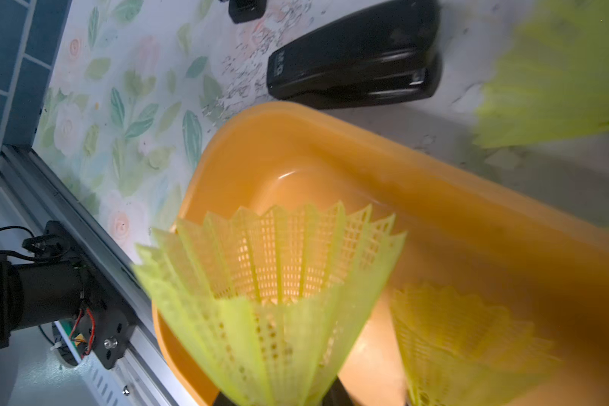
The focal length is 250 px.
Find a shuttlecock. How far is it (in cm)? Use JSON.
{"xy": [560, 89], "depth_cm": 13.2}
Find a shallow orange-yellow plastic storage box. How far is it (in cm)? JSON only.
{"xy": [490, 243], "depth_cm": 13.1}
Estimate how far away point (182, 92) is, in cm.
25.2
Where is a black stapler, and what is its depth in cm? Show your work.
Location: (369, 60)
Opposite edges: (268, 61), (435, 48)
Span in pixels = sqrt((435 - 268)^2 + (61 - 48)^2) = 168 px
True span ≈ 9.7 cm
Distance from the camera = focal length * true span / span in pixels = 250 * 9.7 / 168 = 14.4 cm
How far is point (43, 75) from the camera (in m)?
0.414
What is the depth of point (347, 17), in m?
0.144
